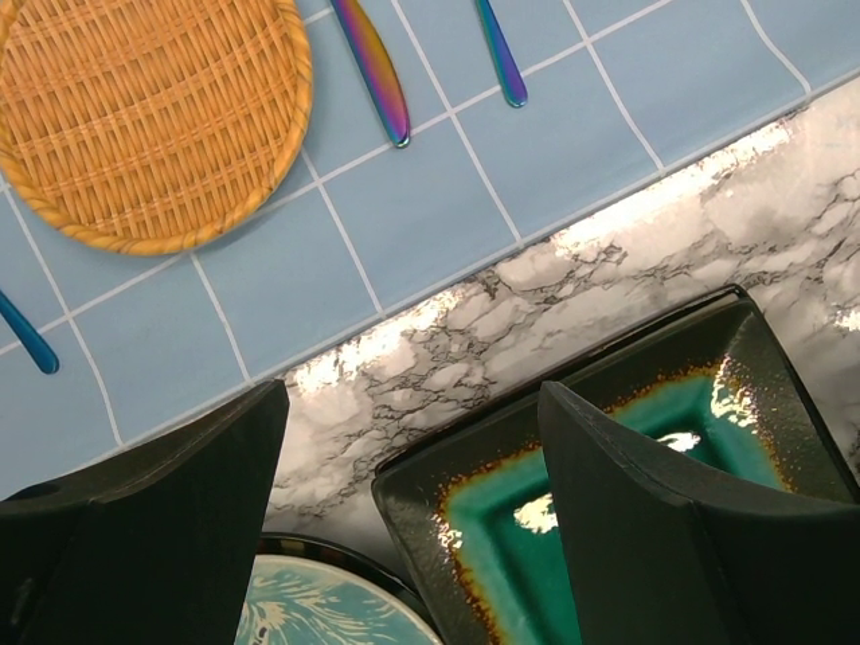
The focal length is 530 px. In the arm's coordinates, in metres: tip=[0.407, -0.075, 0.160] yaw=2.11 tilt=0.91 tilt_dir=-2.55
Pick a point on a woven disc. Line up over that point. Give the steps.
Woven disc: pixel (153, 114)
Where the gripper would land: (440, 372)
Error right in the picture ≈ -0.155 m
Error up in the picture ≈ 0.143 m
Picture right, in the arm's axes = (cos(yaw), sin(yaw)) = (cos(2.11), sin(2.11)) = (-0.513, 0.858)
Picture up, in the arm's axes = (-sin(yaw), cos(yaw)) = (-0.858, -0.513)
Move = error right · picture right + error up · picture up = -0.155 · (-0.513, 0.858) + 0.143 · (-0.858, -0.513) = (-0.043, -0.206) m
Goal = tip + move = (0.407, -0.075) + (-0.043, -0.206) = (0.364, -0.281) m
Length of the move = √((-0.043)² + (-0.206)²) = 0.210 m
Lined up before the move (within 0.02 m)? 0.210 ≥ 0.02, so no
